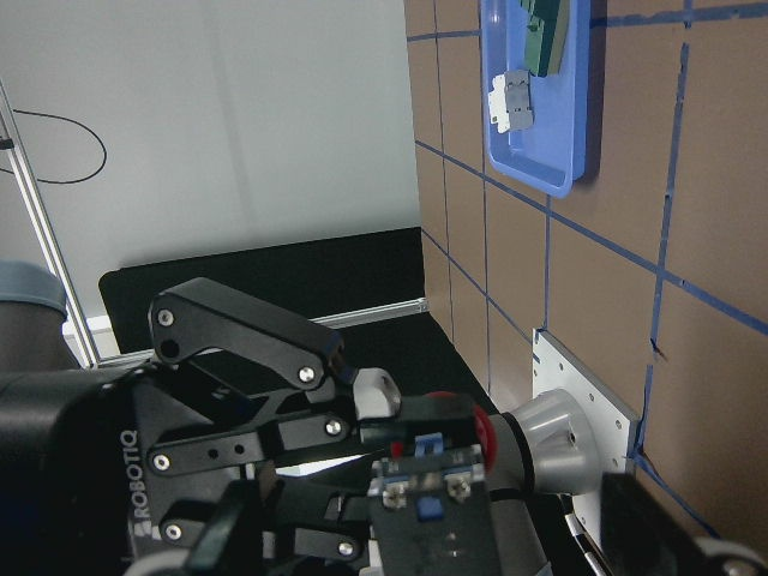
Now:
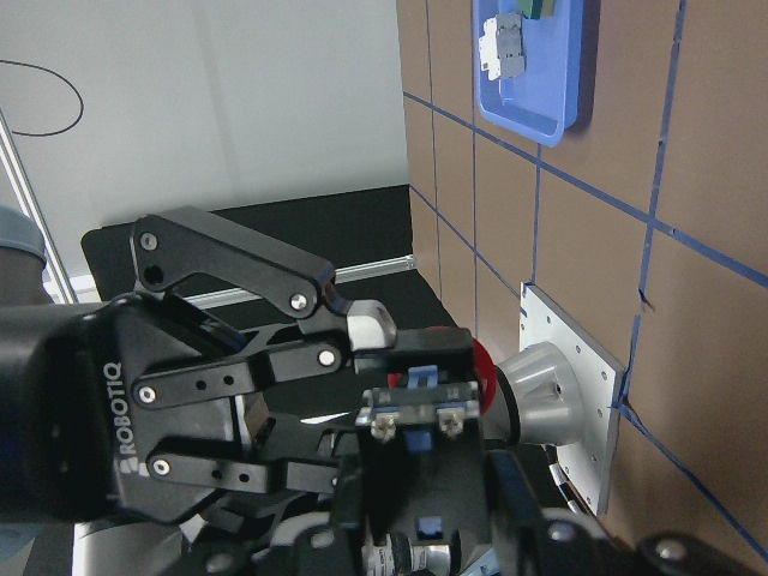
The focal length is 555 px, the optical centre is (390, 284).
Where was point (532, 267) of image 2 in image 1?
[544, 313]
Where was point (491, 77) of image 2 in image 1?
[500, 130]
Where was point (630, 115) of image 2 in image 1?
[636, 170]
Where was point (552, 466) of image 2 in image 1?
[568, 516]
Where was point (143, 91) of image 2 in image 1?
[164, 140]
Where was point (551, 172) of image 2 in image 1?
[561, 221]
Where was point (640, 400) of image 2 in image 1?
[655, 450]
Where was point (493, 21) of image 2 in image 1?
[502, 77]
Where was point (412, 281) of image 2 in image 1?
[424, 324]
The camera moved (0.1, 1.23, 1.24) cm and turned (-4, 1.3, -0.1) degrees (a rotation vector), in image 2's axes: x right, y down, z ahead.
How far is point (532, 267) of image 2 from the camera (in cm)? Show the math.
Same point in image 1: (544, 313)
Lens distortion: small
Corrected for the turn = (544, 313) rotated by (4, -1.3, 0.1) degrees = (530, 274)
Parallax in y = 274 − 267 = 7 px, too small to triangulate
Depth ≈ 85.8 cm
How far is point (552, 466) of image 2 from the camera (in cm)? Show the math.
Same point in image 1: (568, 516)
Lens distortion: small
Corrected for the turn = (568, 516) rotated by (4, -1.3, 0.1) degrees = (549, 471)
Parallax in y = 471 − 466 = 5 px, too small to triangulate
Depth ≈ 88.9 cm
